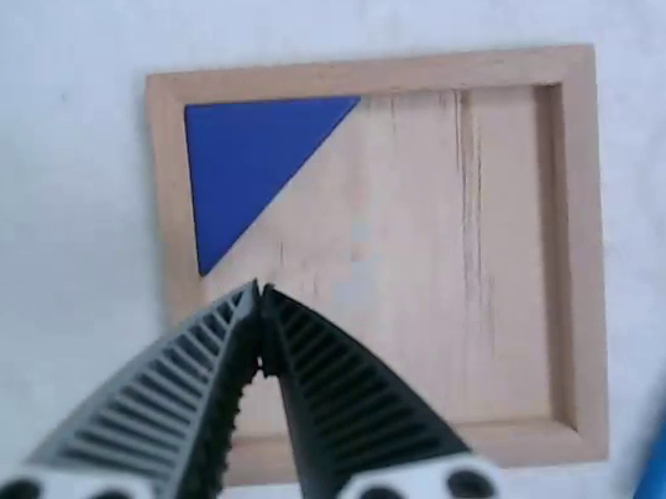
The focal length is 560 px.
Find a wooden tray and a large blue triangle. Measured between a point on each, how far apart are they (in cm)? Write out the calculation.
Wooden tray: at (438, 227), depth ≈ 15.9 cm
Large blue triangle: at (246, 146), depth ≈ 15.6 cm
Offset in the image plane ≈ 5.8 cm
Depth offset = 15.9 - 15.6 = 0.3 cm
Distance = sqrt(offset in the image plane^2 + depth offset^2) = sqrt(5.8^2 + 0.3^2) = 5.8 cm
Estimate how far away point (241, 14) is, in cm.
15.4
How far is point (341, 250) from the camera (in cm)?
16.0
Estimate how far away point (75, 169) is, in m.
0.162
